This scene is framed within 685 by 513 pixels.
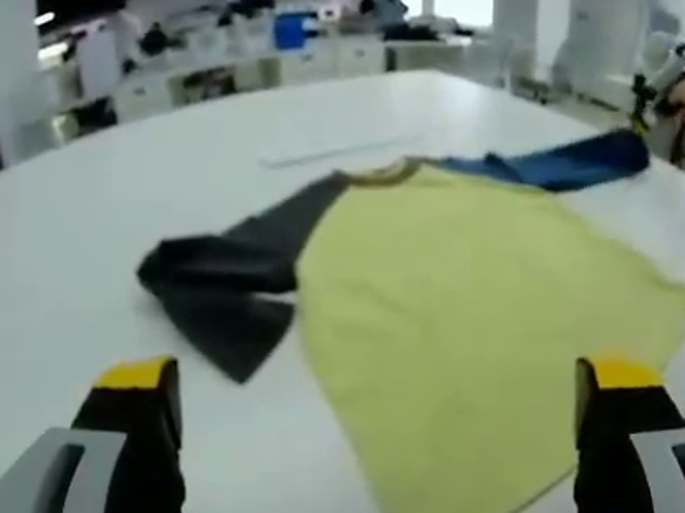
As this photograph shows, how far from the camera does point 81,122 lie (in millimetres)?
2722

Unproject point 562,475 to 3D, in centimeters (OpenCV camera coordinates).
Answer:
(12.7, 14.0, 15.2)

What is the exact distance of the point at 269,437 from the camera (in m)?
0.199

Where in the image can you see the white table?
(14, 272)

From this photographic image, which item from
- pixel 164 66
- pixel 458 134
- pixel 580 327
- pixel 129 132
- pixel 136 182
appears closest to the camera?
pixel 580 327

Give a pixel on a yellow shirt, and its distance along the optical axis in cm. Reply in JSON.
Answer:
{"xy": [469, 299], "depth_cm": 27.9}

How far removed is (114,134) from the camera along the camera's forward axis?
0.778m

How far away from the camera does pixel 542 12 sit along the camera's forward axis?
2830 mm

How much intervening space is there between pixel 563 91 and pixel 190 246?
12.820ft

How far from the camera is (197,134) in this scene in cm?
67.7

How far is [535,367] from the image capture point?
0.218m

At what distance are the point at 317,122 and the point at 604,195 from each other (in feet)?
1.771

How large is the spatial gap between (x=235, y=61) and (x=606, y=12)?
173.11 inches

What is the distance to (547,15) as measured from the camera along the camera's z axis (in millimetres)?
2866

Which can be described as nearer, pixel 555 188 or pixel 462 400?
pixel 462 400

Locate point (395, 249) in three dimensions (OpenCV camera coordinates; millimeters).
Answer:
(51, -6, 336)

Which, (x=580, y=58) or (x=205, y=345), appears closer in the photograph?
(x=205, y=345)

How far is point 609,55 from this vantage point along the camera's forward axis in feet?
9.411

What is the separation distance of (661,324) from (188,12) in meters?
6.702
